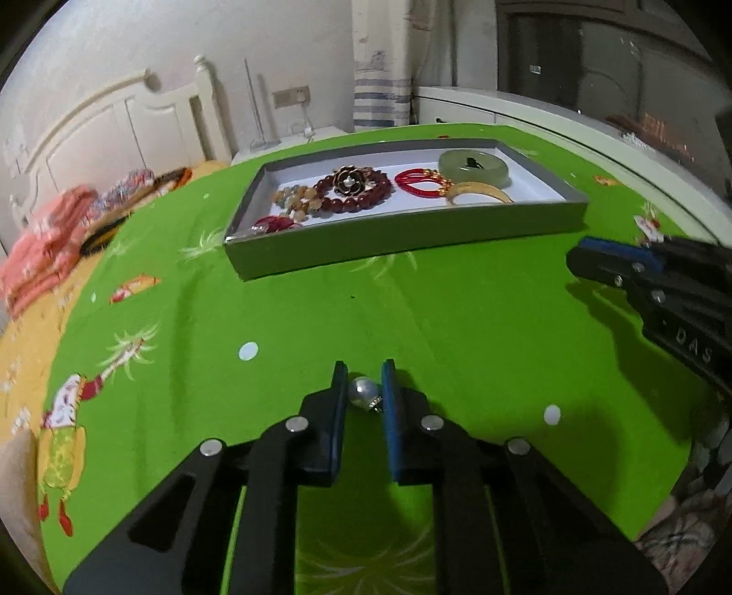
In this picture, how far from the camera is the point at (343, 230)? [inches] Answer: 6.7 in
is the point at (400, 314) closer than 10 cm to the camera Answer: no
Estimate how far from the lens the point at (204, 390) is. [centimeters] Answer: 13.1 cm
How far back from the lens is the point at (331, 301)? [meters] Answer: 0.168 m
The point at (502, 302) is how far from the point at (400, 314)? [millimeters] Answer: 62 mm
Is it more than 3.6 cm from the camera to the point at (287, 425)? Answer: yes
